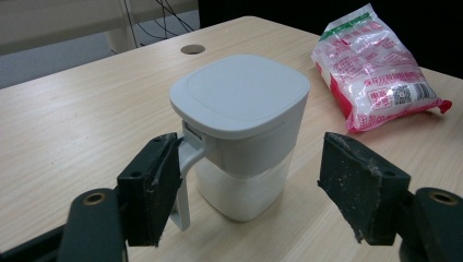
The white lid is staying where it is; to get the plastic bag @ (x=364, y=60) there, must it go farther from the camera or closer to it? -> closer
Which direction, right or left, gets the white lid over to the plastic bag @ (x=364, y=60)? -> right
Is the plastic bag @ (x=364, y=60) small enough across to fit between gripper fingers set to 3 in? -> no
